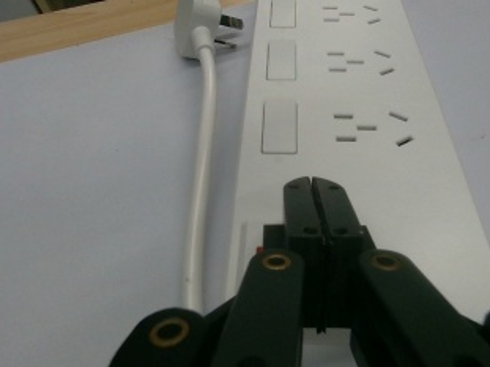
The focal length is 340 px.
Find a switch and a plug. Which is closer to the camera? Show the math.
Switch: at (279, 128), depth ≈ 14.0 cm
Plug: at (200, 18), depth ≈ 18.5 cm
Comparison: 14.0 < 18.5
Closer: switch
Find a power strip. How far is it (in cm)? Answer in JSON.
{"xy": [344, 123], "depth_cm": 14.1}
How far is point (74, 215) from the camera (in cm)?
14.5
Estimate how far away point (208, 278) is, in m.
0.128
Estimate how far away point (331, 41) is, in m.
0.175
